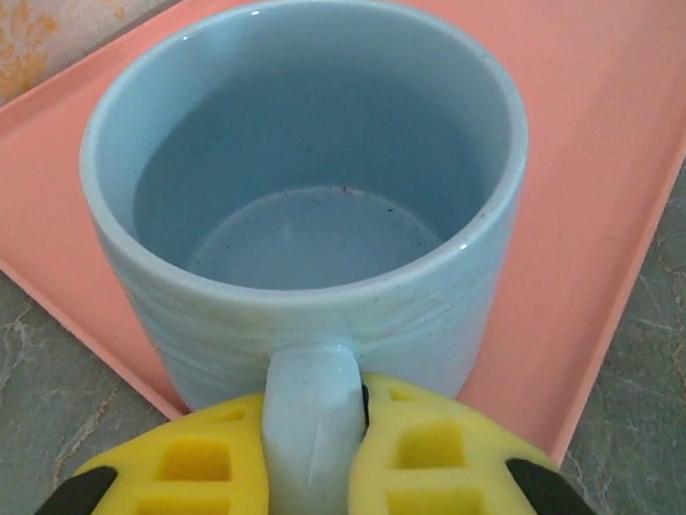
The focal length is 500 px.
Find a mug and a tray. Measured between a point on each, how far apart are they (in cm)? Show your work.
Mug: pixel (302, 170), depth ≈ 15.8 cm
Tray: pixel (606, 31), depth ≈ 27.6 cm
Offset across the image ≈ 19.0 cm
Depth offset = 27.6 − 15.8 = 11.8 cm
Straight-line distance = √(offset across the image² + depth offset²) = √(19.0² + 11.8²) = 22.4 cm
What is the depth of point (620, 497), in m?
0.13
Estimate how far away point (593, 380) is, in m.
0.15
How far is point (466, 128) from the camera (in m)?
0.12
